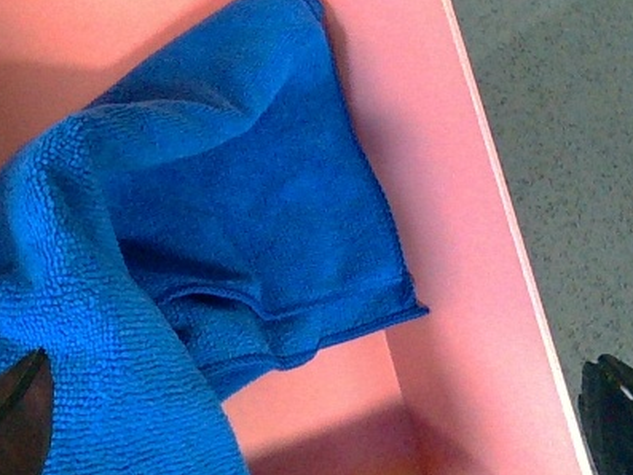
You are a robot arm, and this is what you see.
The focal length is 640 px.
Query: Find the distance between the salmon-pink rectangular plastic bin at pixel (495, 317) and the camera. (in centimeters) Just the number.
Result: 25.3
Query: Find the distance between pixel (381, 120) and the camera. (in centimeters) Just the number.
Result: 28.5
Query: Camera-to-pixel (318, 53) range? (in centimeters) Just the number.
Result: 30.1
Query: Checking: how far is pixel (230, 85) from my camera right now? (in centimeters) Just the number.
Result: 27.3
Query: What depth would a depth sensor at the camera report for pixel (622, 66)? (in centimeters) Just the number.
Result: 46.8
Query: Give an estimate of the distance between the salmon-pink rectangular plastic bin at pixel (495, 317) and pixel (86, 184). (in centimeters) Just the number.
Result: 16.0
